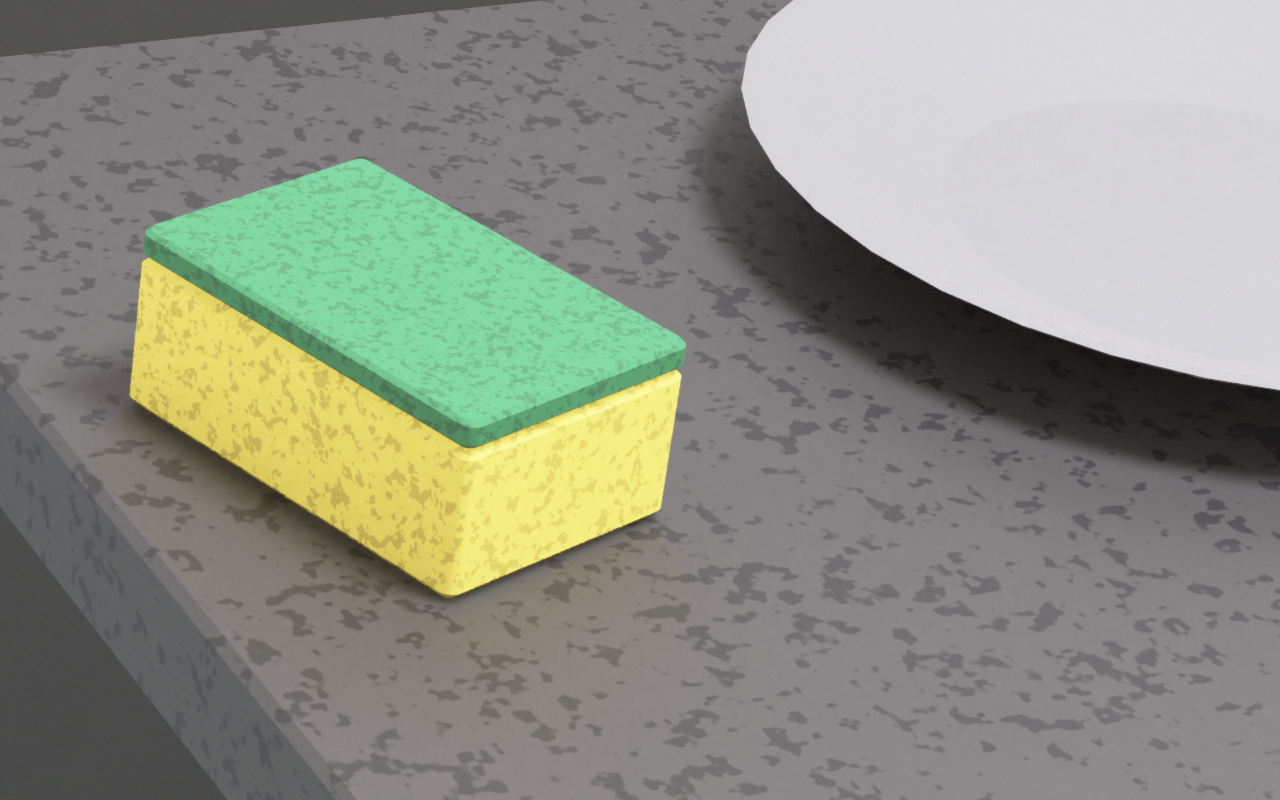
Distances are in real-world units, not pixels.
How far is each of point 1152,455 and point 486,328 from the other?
6.13 inches

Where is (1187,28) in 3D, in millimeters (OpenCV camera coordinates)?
(131, -89, 1149)

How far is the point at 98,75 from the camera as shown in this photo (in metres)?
1.08

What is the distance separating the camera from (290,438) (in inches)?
36.04

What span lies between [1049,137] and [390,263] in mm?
229

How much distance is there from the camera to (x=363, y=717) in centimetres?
86.0

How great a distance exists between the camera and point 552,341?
91.1 centimetres

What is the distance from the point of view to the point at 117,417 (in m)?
0.94

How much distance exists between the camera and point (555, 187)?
1.06 meters

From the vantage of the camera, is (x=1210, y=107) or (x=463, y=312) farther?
(x=1210, y=107)

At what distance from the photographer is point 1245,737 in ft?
2.94

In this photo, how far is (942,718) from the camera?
2.907 feet

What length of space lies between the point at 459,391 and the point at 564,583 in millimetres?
46

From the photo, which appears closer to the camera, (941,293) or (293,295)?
(293,295)

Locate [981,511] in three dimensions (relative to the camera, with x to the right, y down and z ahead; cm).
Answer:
(6.8, 2.2, 95.6)

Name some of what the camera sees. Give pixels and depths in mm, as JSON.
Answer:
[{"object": "sponge", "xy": [405, 373], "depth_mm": 892}]

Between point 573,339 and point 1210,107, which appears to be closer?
point 573,339

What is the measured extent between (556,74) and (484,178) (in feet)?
0.20
